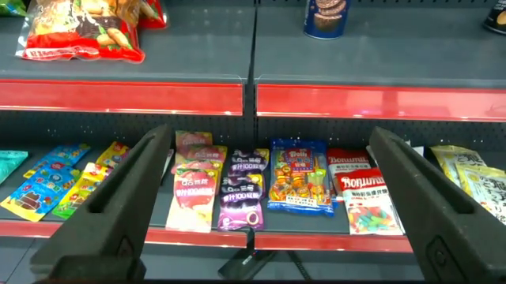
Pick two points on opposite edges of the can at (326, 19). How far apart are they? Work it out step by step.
Physical size ≈ 6.0 cm
Edge pixels: (305, 19), (345, 19)
Size in pixels = 345 - 305 = 40 px
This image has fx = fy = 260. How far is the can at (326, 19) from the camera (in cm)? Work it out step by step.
Depth = focal length × physical size / size in pixels = 260 × 6.0 / 40 = 39.0 cm
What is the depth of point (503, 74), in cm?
31.7
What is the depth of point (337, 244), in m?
0.597
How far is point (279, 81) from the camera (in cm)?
31.1
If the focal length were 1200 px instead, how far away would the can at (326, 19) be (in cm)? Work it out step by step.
Depth = focal length × physical size / size in pixels = 1200 × 6.0 / 40 = 180.0 cm
